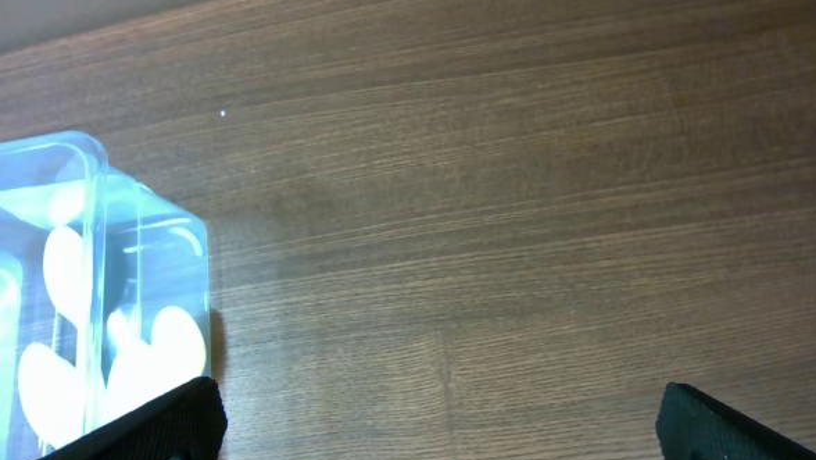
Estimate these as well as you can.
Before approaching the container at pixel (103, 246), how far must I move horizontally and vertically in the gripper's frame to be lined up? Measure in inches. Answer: left by 8.7 and down by 2.2
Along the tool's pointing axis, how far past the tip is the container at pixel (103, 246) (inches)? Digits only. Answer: 7.5
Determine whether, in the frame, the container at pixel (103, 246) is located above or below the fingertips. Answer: above
